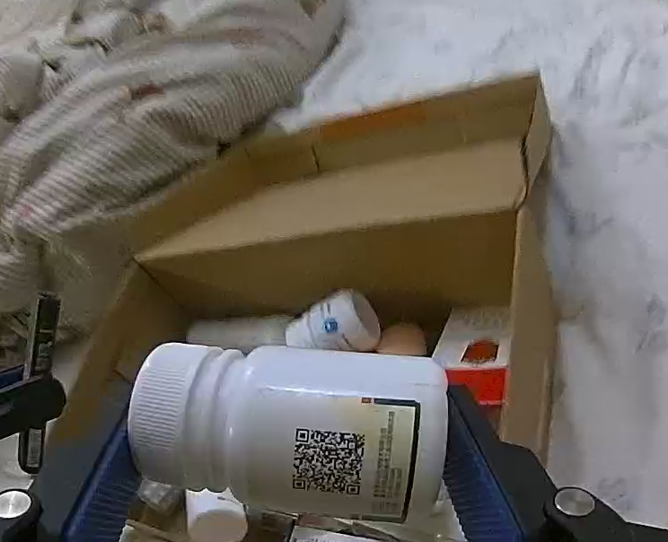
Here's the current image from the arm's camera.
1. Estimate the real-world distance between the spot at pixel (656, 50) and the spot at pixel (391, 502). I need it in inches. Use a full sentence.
The spot at pixel (391, 502) lies at a distance from the spot at pixel (656, 50) of about 18.1in.
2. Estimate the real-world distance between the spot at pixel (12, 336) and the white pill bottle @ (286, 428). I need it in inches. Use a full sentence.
The white pill bottle @ (286, 428) lies at a distance from the spot at pixel (12, 336) of about 21.3in.
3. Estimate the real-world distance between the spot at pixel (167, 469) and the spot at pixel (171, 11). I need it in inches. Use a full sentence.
The spot at pixel (171, 11) lies at a distance from the spot at pixel (167, 469) of about 31.4in.
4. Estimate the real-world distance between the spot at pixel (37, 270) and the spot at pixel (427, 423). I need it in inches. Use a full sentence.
The spot at pixel (427, 423) lies at a distance from the spot at pixel (37, 270) of about 19.8in.
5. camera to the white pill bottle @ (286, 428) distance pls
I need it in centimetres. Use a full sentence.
The range from the camera to the white pill bottle @ (286, 428) is 9.7cm.
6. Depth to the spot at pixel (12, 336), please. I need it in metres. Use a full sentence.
Along the camera's viewing axis, the spot at pixel (12, 336) is 0.519m out.
